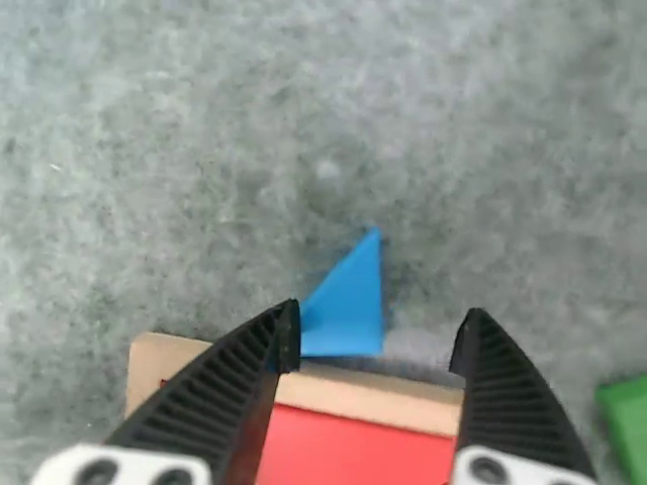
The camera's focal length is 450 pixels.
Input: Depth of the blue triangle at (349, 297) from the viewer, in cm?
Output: about 12.1 centimetres
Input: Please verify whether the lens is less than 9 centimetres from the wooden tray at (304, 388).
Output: no
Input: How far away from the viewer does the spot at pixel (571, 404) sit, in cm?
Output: about 13.3 centimetres
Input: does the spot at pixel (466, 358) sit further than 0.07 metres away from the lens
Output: yes
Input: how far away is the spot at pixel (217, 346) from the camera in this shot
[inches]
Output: about 3.8 inches
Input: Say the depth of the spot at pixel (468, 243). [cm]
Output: about 12.5 centimetres
